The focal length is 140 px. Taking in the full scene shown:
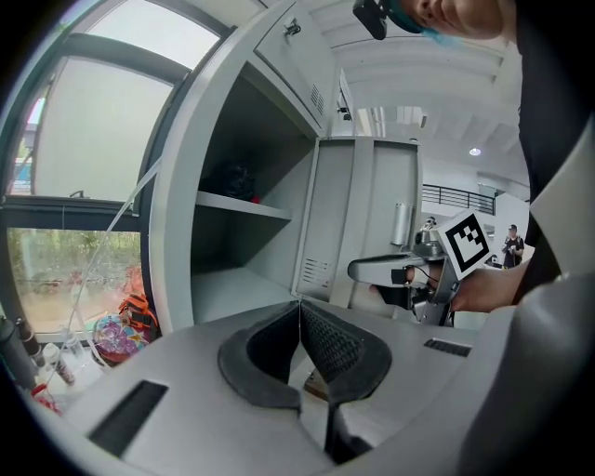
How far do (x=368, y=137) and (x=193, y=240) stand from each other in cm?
64.9

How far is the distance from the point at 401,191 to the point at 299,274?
316mm

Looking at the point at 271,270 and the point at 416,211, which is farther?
the point at 271,270

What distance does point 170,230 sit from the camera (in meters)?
0.12

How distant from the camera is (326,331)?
0.08 metres

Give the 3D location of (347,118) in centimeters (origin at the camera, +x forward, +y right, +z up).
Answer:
(36.9, 16.0, 38.9)

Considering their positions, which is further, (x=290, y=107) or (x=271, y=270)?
(x=271, y=270)

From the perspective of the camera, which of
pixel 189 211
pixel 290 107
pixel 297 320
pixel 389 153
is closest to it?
pixel 297 320

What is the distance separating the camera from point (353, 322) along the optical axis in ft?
0.24

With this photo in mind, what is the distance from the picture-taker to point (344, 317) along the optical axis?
7.9 cm

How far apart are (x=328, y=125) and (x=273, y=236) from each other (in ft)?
1.24

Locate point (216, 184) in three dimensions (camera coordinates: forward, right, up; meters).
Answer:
(0.254, -0.169, 0.106)

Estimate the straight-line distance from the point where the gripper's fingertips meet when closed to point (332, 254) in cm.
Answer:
22.7

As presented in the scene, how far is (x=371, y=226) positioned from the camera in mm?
291

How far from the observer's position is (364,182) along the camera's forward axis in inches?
11.10

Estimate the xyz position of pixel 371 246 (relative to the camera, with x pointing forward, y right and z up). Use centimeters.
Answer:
(29.2, 16.2, -2.3)

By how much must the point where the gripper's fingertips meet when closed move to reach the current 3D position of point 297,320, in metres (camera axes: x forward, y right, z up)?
(-0.012, -0.009, -0.011)

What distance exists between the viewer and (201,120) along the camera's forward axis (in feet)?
0.36

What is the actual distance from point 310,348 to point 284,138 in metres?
0.47

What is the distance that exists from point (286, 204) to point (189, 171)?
0.941 feet

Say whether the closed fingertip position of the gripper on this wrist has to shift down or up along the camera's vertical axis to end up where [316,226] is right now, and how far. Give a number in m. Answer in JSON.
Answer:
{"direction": "up", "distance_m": 0.078}

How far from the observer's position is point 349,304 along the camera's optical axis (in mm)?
301

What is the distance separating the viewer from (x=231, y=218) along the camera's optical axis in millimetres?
540

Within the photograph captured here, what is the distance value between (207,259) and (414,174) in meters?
0.68

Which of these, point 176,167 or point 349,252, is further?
point 349,252

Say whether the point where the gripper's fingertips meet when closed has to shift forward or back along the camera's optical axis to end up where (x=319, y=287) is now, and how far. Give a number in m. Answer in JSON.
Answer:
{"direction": "forward", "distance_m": 0.229}

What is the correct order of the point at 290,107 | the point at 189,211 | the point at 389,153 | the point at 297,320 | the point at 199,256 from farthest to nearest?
the point at 199,256 > the point at 389,153 > the point at 290,107 > the point at 189,211 > the point at 297,320
